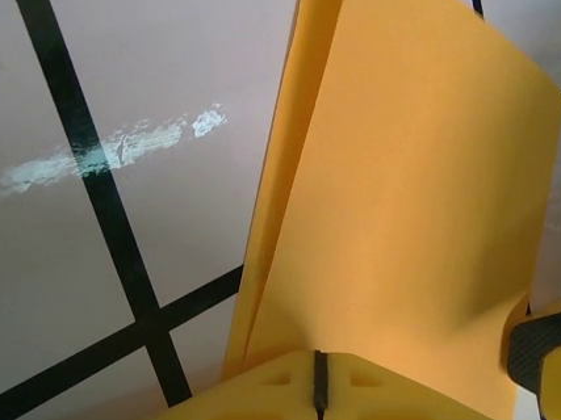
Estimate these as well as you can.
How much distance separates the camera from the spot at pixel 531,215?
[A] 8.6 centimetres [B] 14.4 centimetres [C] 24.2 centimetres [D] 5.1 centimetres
[B] 14.4 centimetres

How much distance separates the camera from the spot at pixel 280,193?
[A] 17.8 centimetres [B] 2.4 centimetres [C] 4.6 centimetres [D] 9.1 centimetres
[D] 9.1 centimetres

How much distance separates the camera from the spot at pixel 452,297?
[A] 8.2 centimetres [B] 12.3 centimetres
[B] 12.3 centimetres

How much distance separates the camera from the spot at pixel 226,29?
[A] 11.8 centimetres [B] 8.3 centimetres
[B] 8.3 centimetres

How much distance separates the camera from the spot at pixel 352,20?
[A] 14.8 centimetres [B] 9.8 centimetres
[B] 9.8 centimetres

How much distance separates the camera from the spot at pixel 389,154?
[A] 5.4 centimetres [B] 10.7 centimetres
[B] 10.7 centimetres

